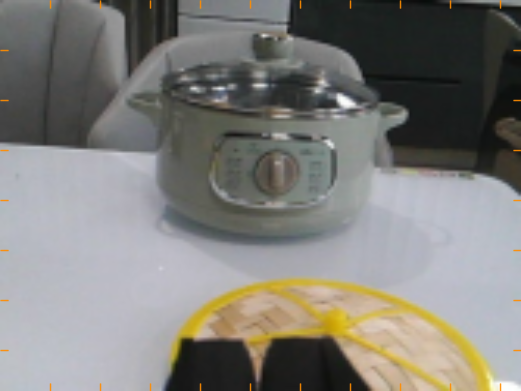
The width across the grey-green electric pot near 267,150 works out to 24 centimetres.
